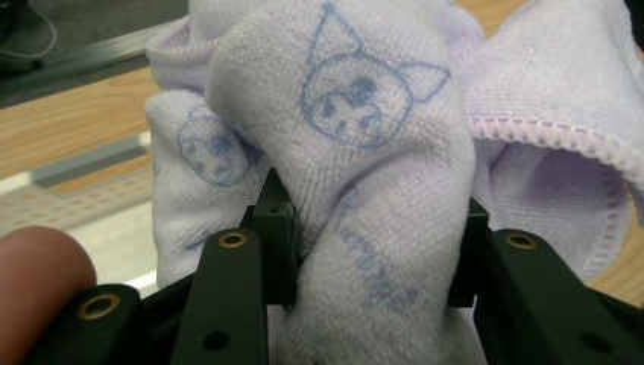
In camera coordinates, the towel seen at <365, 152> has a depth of 71 millimeters.
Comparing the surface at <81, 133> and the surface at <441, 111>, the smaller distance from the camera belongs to the surface at <441, 111>.
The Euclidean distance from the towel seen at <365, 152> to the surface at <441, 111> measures 17 millimeters.
